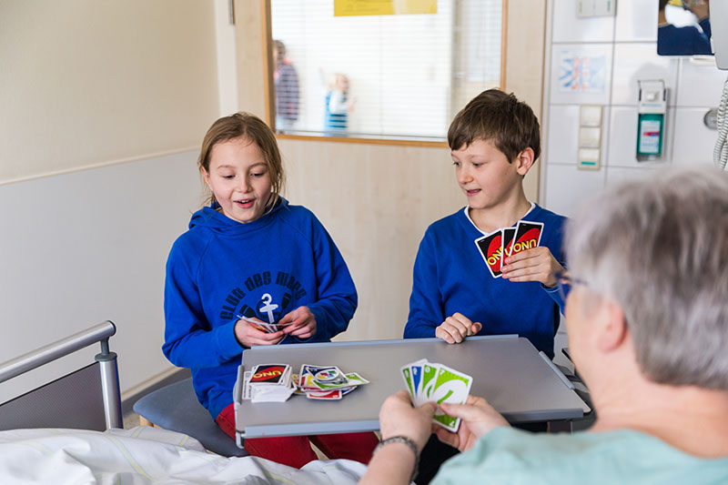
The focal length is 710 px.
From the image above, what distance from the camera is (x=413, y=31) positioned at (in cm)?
334

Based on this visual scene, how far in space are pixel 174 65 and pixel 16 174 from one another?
1.01 m

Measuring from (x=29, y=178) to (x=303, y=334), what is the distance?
1.53 m

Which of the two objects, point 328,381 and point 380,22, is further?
point 380,22

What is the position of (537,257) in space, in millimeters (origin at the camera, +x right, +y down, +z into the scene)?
(453, 38, 1865)

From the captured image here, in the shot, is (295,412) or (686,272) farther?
(295,412)

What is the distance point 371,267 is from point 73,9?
1795 mm

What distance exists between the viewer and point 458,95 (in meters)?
3.32

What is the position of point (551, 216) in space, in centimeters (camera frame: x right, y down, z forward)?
(57, -8, 218)

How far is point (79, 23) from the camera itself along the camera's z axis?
2992mm

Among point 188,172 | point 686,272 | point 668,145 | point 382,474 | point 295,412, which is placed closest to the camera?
point 686,272

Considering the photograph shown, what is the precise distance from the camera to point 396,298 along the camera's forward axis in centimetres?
362

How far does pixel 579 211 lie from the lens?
97 centimetres

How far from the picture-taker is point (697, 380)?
35.6 inches

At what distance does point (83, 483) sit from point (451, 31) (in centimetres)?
253

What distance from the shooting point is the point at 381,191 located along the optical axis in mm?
3535

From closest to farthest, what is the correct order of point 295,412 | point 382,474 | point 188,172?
point 382,474
point 295,412
point 188,172

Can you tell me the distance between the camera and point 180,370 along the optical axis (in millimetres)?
3709

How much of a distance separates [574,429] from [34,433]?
52.9 inches

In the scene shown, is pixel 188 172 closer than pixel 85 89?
No

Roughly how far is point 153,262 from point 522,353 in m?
2.20

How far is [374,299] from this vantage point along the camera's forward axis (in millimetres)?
3674

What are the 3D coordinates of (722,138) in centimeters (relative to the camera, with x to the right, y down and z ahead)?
(113, -33, 225)
